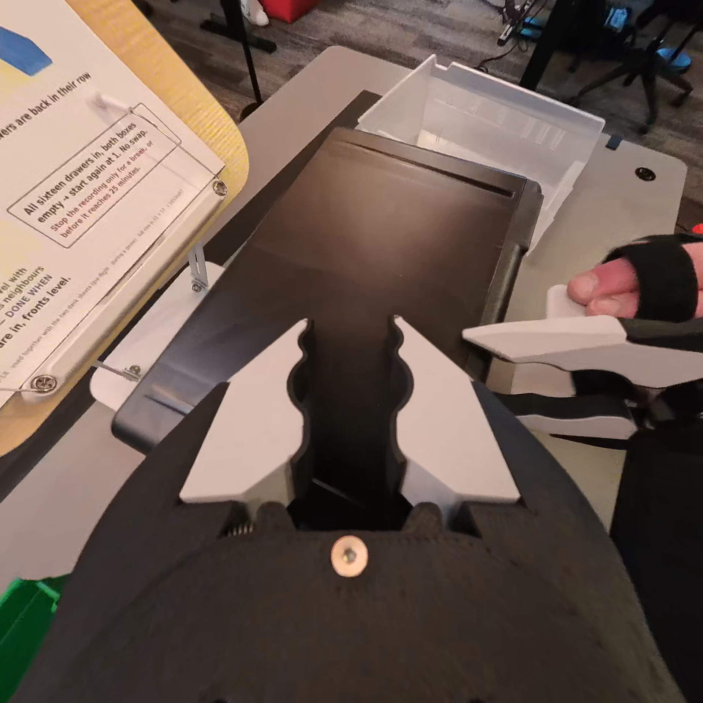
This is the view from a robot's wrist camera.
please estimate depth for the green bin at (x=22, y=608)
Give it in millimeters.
218 mm.
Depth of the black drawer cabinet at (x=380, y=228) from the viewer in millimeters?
186 mm.
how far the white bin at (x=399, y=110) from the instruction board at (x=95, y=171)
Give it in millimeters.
449 mm.
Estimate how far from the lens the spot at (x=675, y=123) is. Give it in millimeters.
1697 mm.
